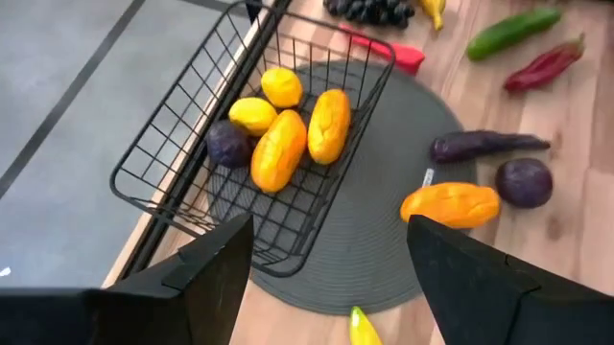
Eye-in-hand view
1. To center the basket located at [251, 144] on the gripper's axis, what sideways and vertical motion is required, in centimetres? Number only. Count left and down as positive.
8.8, 4.8
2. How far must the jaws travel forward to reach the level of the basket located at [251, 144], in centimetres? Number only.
31.2
